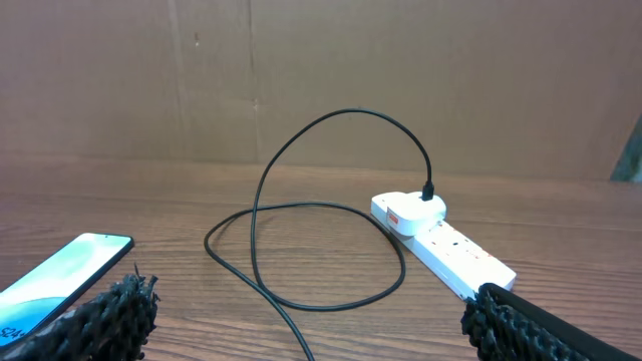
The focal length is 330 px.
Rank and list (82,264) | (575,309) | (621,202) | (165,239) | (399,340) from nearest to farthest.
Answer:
(399,340)
(575,309)
(82,264)
(165,239)
(621,202)

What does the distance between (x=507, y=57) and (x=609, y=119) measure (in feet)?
0.71

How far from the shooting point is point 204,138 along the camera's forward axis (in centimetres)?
64.1

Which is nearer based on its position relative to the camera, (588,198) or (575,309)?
(575,309)

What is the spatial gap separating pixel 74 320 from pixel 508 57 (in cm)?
62.7

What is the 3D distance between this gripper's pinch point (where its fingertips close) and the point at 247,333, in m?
0.23

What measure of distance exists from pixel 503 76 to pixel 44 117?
87.4cm

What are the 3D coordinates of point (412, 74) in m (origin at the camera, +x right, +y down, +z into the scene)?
(0.161, -0.178, 0.553)

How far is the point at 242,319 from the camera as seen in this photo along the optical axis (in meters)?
0.31

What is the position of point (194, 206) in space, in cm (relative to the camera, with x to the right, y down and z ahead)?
(-18.9, 4.1, 49.5)

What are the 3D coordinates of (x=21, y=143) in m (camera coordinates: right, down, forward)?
(-0.631, -0.075, 0.686)

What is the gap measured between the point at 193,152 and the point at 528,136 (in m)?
0.63

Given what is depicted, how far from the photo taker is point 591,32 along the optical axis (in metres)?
0.50

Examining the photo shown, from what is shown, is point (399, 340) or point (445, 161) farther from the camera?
point (445, 161)

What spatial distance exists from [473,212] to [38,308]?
537mm

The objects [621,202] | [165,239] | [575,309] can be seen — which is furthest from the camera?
[621,202]

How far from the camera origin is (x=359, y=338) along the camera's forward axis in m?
0.29

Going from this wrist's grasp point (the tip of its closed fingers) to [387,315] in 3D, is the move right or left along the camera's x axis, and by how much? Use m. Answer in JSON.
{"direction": "right", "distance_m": 0.068}

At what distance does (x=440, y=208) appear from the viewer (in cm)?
39.3

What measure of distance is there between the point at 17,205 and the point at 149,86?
11.09 inches

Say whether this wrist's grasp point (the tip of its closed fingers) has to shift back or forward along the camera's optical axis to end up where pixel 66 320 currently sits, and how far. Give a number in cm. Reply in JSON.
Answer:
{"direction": "back", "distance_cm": 2.7}

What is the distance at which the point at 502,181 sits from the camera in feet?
1.93

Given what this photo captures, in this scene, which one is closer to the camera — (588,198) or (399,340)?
(399,340)

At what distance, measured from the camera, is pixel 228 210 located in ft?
1.60

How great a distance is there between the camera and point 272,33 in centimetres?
54.8

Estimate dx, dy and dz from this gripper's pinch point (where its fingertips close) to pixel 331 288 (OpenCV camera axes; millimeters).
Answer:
(14, 81, 251)

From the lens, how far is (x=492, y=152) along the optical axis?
597mm
